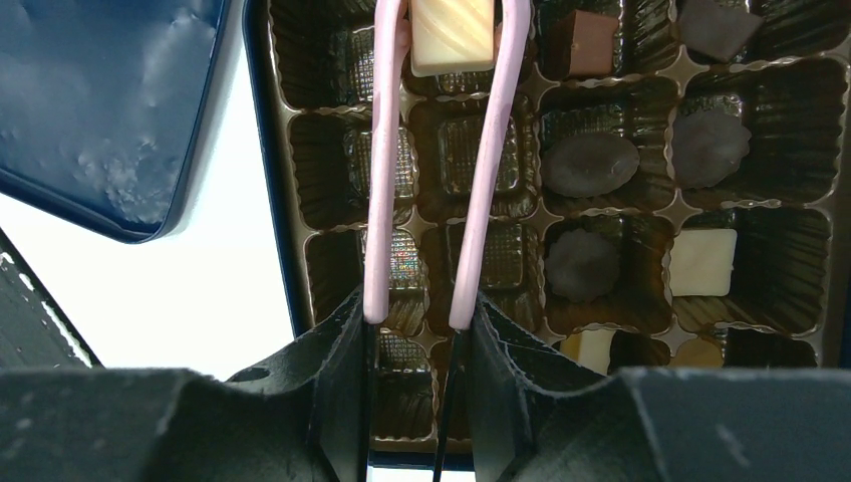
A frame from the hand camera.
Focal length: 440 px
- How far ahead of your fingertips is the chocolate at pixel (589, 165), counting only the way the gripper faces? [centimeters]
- 3.9cm.
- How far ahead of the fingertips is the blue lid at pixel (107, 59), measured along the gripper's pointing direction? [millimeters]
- 120mm.
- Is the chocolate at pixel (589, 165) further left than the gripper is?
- Nope.
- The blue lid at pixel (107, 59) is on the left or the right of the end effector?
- Left.
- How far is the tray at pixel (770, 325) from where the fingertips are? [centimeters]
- 12.0cm.
